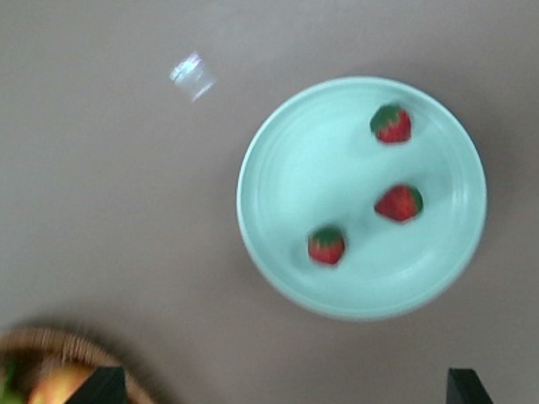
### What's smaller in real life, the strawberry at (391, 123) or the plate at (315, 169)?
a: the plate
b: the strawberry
b

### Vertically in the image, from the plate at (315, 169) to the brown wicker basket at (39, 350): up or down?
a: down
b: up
a

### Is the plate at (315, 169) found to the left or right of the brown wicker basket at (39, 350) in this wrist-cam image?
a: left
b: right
b

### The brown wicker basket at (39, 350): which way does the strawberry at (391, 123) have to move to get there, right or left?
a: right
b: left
b

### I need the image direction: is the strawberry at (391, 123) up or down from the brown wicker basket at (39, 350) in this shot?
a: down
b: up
b

